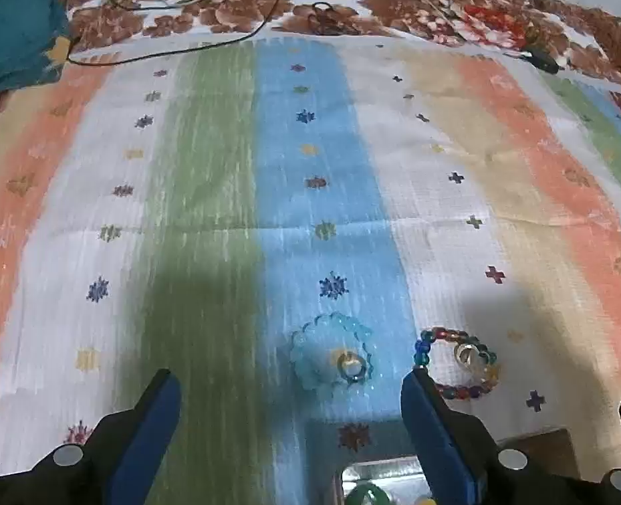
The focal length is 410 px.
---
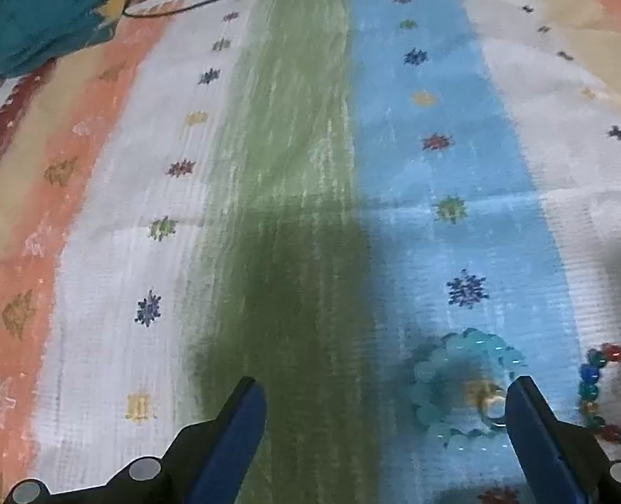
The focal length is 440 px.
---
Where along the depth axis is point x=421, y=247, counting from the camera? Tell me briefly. 9.8 inches from the camera.
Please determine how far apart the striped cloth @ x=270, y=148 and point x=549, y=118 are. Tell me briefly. Around 8.2 inches, point to point.
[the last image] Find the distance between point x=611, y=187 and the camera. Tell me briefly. 9.5 inches.
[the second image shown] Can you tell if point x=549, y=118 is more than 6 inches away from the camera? yes
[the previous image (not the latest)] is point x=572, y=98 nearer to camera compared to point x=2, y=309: no
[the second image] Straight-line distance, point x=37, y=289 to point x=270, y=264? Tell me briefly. Straight line: 7.2 inches.
